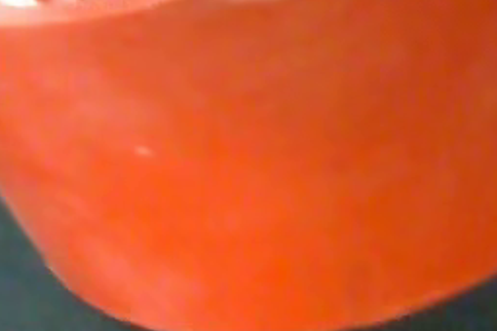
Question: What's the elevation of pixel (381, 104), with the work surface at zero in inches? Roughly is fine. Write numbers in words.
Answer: one inch

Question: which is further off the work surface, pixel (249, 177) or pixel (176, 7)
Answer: pixel (176, 7)

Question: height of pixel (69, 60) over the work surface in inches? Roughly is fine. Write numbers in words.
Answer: two inches

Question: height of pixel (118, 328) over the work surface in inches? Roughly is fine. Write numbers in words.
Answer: zero inches

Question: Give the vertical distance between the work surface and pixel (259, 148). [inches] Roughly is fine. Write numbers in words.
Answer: one inch

